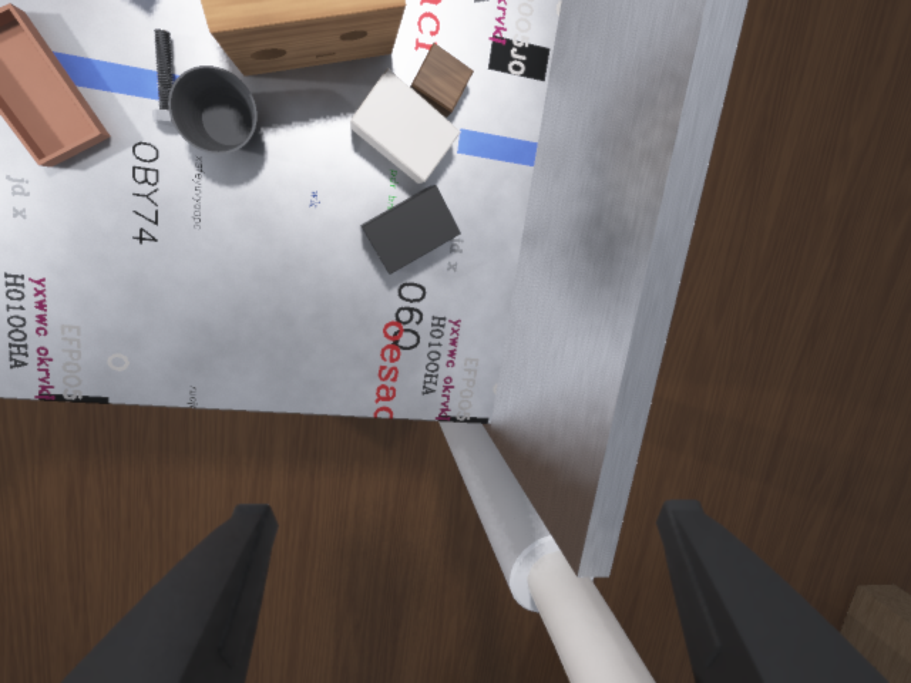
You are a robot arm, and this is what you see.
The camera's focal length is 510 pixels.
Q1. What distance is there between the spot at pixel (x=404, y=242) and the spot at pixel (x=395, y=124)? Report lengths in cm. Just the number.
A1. 8

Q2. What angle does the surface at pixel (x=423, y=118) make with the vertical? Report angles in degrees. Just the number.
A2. 90

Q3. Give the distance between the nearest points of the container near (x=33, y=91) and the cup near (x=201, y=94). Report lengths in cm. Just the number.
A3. 6

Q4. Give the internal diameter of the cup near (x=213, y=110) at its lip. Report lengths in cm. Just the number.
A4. 5

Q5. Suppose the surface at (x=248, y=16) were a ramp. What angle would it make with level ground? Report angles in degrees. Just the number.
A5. 0

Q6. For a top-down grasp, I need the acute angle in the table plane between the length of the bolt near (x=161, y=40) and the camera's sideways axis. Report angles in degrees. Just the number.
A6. 86

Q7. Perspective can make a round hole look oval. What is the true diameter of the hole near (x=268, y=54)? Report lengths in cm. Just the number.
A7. 2

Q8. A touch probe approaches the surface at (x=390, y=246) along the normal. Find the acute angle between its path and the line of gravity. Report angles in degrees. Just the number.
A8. 0

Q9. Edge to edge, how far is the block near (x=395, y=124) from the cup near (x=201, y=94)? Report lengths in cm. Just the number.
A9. 6

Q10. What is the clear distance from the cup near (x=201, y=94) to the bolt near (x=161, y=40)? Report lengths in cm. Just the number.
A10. 1

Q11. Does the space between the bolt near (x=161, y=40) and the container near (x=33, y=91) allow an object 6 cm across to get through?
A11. no

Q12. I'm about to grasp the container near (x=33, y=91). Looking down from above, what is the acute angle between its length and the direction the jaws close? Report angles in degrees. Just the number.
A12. 64

